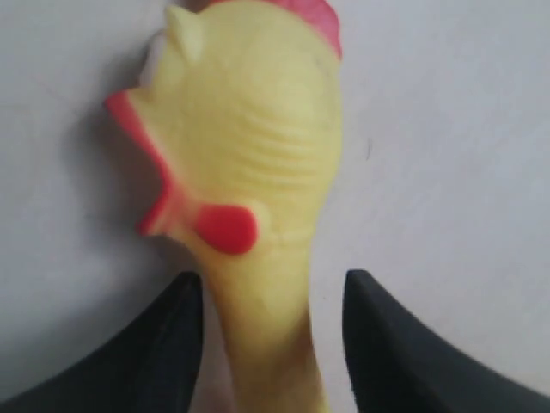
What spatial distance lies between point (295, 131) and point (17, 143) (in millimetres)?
70

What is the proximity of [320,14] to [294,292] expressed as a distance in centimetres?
6.6

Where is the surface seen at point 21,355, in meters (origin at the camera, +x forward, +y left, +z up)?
(0.126, 0.074, -0.049)

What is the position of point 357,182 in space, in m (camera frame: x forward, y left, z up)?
(0.151, -0.030, 0.002)

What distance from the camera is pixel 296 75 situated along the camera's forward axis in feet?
0.30

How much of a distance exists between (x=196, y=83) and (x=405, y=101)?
0.278ft

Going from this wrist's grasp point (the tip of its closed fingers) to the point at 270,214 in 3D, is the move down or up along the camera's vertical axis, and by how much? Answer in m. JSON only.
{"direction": "up", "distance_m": 0.026}

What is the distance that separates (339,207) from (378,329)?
69mm

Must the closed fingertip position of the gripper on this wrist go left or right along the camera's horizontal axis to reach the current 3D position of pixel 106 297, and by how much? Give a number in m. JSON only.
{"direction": "left", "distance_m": 0.050}

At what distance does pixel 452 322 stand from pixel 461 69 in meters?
0.12

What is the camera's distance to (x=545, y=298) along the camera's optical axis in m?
0.22

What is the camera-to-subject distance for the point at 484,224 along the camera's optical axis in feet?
0.60

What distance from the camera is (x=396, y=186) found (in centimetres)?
15.8

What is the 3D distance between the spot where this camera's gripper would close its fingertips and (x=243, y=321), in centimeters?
2.2

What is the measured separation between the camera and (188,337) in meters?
0.08

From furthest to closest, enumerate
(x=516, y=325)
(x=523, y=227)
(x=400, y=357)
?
(x=516, y=325) → (x=523, y=227) → (x=400, y=357)

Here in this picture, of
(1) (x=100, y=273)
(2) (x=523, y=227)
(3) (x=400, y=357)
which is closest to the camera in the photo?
(3) (x=400, y=357)

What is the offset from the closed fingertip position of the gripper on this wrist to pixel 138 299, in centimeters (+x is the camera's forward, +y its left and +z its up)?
(1.3, 4.1, -0.3)

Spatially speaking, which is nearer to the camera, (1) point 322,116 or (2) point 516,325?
(1) point 322,116

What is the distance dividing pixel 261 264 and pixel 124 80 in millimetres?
60

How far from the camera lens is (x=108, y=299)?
0.425 ft

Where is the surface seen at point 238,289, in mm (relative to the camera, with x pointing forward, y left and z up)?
(96, 8, -23)

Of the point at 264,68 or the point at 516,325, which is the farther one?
the point at 516,325

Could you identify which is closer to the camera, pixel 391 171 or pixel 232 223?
pixel 232 223

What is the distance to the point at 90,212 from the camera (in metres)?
0.12

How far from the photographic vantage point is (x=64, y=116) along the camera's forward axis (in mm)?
108

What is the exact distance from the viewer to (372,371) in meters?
0.07
